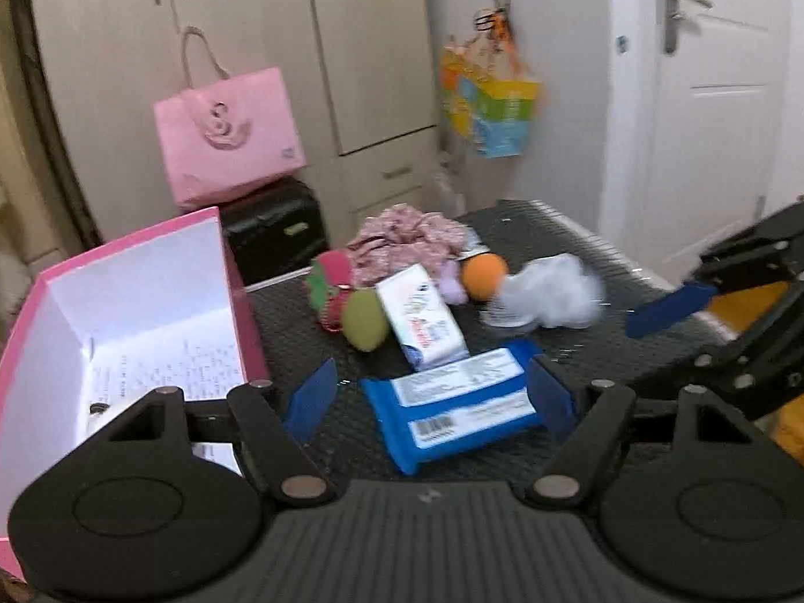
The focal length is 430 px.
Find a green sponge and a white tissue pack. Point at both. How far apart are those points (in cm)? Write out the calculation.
Green sponge: pixel (365, 318), depth: about 34.1 cm
White tissue pack: pixel (422, 318), depth: about 33.0 cm
Gap in the image plane: about 4.6 cm
Depth gap = 34.1 - 33.0 = 1.1 cm
Straight-line distance = sqrt(gap in the image plane^2 + depth gap^2) = sqrt(4.6^2 + 1.1^2) = 4.7 cm
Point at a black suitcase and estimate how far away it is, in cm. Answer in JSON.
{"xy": [275, 235], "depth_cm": 91.9}
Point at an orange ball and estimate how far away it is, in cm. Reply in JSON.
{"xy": [483, 278], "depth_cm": 37.0}
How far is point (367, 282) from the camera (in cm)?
36.4
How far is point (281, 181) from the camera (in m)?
0.99
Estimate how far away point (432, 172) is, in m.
1.36
